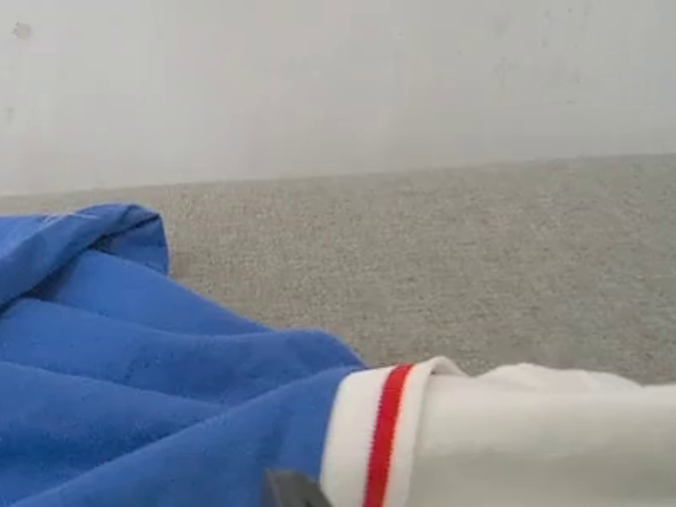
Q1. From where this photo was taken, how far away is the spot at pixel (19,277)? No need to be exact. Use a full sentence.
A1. The camera sees the spot at pixel (19,277) at a depth of 27 cm.

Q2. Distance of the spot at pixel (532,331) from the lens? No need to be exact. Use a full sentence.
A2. The spot at pixel (532,331) appears at a camera distance of 30 cm.

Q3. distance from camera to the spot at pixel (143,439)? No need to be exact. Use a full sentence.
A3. From the viewpoint of this photo, the spot at pixel (143,439) is 22 cm away.

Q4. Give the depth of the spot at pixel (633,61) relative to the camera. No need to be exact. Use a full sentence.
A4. From where the picture was taken, the spot at pixel (633,61) is about 53 cm away.

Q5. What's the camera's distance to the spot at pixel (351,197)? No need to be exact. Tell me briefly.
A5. The depth of the spot at pixel (351,197) is 40 cm.

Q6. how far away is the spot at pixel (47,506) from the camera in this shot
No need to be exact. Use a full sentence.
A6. As far as I can tell, the spot at pixel (47,506) is 17 cm from the camera.

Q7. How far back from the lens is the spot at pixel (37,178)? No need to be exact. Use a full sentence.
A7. From the lens, the spot at pixel (37,178) is about 52 cm away.

